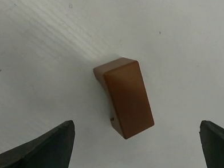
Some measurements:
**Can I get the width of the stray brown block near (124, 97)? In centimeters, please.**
approx. 3.0 cm

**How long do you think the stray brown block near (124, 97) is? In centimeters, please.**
approx. 6.2 cm

